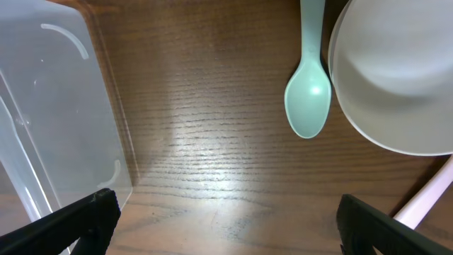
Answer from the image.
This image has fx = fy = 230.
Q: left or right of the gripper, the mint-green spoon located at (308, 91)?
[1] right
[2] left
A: [1]
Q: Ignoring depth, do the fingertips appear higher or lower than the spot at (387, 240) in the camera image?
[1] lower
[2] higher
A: [2]
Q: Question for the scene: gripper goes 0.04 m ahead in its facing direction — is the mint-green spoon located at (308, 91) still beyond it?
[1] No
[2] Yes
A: [2]
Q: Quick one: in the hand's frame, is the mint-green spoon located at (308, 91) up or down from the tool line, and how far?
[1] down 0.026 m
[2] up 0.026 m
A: [2]
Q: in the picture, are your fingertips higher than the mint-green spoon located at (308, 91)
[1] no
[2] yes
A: [1]
